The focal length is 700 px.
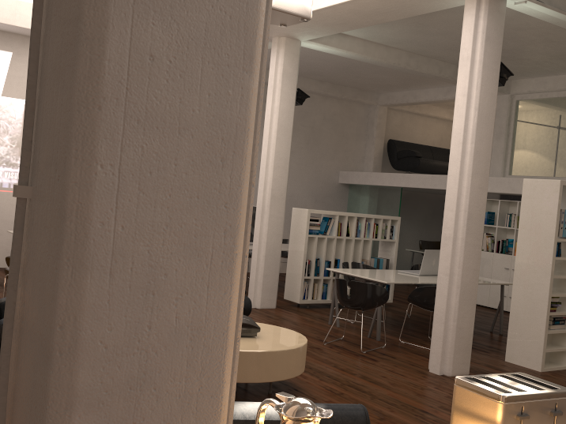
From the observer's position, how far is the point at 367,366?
908cm

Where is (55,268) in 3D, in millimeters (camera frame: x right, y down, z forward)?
(-455, 114, 1428)

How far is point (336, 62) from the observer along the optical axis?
1634 cm

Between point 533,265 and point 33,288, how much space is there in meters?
9.29

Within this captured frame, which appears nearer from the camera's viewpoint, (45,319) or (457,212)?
(45,319)

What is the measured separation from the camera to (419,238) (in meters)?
22.0

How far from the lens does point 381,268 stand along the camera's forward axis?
14304 millimetres

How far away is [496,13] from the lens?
29.2ft

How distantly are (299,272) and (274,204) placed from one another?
144 cm

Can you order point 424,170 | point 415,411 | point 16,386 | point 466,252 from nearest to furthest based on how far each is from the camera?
point 16,386 < point 415,411 < point 466,252 < point 424,170

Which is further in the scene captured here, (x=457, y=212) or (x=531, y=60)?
(x=531, y=60)

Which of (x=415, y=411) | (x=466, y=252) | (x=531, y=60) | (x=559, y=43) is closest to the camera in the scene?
(x=415, y=411)

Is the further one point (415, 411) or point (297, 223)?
point (297, 223)

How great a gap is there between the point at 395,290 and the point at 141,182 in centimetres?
1650

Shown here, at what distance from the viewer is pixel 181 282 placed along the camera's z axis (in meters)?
1.51

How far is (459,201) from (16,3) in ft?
33.1

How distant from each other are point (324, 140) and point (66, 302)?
1850 centimetres

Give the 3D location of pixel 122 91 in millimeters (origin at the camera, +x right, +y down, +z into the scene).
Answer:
(-319, -241, 1416)

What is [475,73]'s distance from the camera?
8.85 metres

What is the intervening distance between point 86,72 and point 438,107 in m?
21.0

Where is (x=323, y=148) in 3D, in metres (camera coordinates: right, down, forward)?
(1.15, -1.80, 19.71)

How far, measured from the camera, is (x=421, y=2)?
32.0ft

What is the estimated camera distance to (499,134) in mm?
16396
